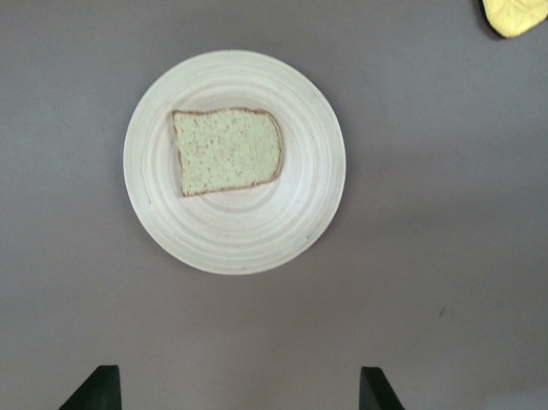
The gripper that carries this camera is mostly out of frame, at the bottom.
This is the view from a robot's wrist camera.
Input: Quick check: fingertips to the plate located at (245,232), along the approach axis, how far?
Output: 17.0in
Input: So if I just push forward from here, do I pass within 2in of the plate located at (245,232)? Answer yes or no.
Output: Yes
